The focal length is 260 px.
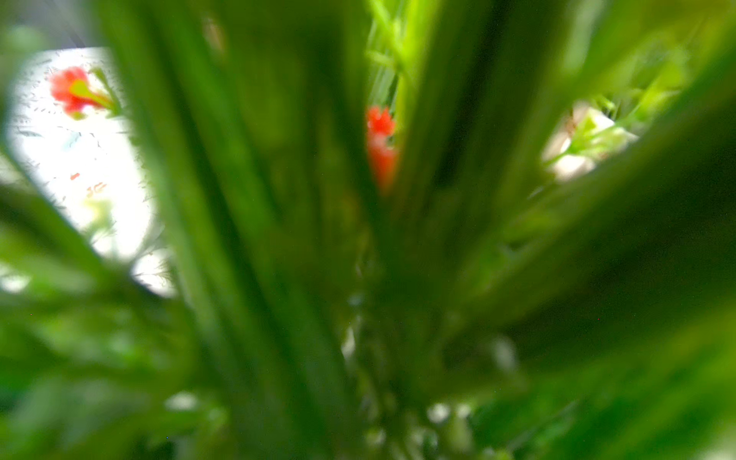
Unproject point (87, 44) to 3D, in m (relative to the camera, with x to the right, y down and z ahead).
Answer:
(-0.460, -0.285, 0.422)

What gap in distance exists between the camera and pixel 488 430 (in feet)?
0.24

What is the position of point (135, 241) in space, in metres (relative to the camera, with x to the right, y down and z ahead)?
(-0.162, 0.008, 0.180)

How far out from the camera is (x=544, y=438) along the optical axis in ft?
0.21

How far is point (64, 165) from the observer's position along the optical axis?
0.23 meters

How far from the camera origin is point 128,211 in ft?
0.65

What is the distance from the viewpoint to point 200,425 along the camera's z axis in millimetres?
68

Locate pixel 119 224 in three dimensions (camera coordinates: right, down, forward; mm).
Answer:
(-182, -4, 189)

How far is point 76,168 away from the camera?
0.739 ft

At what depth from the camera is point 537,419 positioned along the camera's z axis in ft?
0.21

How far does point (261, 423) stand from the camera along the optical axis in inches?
2.51

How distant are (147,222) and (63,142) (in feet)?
0.53

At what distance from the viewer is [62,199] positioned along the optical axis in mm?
204
